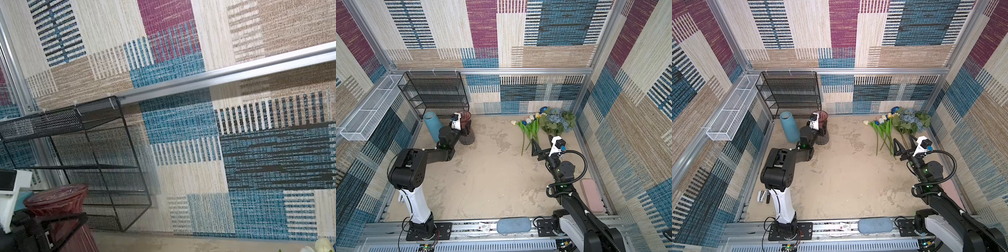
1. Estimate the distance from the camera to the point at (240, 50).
511 mm.
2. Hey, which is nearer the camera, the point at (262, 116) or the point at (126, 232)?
The point at (262, 116).
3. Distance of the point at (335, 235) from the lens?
457 mm.
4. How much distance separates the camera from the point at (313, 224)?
481 mm.
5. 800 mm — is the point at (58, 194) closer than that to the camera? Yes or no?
Yes.
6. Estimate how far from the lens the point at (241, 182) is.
571 mm.
